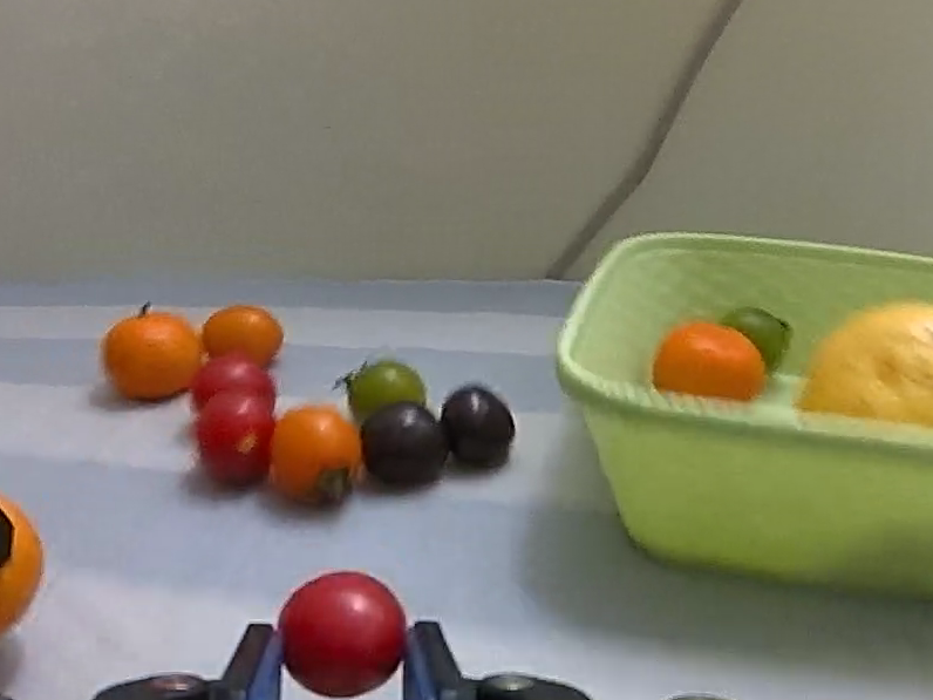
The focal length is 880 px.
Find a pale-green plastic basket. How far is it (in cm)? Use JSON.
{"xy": [758, 487], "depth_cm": 18.5}
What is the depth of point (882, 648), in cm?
17.8
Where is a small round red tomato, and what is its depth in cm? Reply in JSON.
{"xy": [238, 423], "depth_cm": 26.7}
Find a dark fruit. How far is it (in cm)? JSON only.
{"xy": [478, 423], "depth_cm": 26.6}
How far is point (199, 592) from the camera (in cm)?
23.1
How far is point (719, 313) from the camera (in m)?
0.315
